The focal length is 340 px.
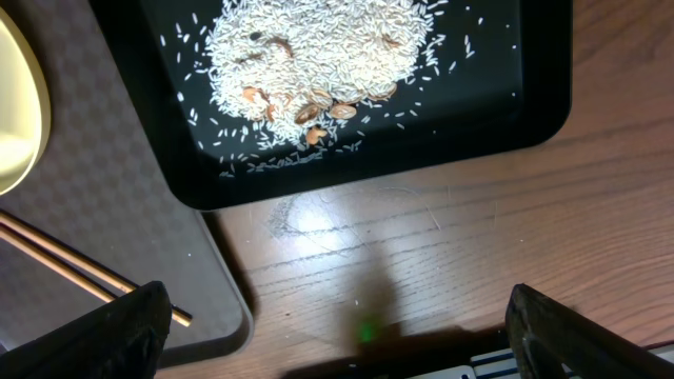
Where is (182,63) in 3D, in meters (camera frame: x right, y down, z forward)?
(-0.110, -0.090, 0.247)

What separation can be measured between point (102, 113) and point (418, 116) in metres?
0.24

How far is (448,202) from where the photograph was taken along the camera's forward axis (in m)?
0.28

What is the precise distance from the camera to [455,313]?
12.78 inches

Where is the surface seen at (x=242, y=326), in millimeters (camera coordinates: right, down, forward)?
(-89, 137, 334)

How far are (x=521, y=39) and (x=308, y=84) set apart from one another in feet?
0.49

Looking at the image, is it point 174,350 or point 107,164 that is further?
point 174,350

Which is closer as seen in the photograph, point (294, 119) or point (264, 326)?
point (294, 119)

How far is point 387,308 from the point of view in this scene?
12.83 inches

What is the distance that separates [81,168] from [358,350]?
30.4 cm

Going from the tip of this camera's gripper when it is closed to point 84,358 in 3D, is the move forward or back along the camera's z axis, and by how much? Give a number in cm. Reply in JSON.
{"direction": "back", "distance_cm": 2.9}

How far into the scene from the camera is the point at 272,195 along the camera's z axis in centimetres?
24.5

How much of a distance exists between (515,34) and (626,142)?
0.12m

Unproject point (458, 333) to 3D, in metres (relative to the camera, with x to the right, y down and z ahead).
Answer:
(0.123, 0.143, 0.334)

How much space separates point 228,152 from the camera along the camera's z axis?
10.64 inches

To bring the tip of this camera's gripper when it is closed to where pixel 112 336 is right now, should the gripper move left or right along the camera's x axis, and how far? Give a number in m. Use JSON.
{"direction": "left", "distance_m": 0.047}

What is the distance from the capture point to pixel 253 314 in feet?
1.10

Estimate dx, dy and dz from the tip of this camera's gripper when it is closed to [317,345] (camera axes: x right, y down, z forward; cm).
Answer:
(-1.6, 12.6, 25.2)

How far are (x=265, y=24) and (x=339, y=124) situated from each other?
8.5cm

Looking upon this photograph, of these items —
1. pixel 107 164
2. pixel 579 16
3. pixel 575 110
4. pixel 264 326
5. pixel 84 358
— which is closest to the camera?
pixel 84 358

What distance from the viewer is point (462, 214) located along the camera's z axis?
0.934 feet

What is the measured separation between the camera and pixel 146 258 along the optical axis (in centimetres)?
31.2

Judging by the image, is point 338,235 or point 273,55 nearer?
point 273,55

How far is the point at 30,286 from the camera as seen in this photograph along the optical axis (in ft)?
1.08

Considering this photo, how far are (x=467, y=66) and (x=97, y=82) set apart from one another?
0.27 meters

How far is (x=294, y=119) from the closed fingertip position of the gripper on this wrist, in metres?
0.18

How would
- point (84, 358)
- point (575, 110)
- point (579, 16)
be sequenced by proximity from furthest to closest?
point (575, 110), point (579, 16), point (84, 358)
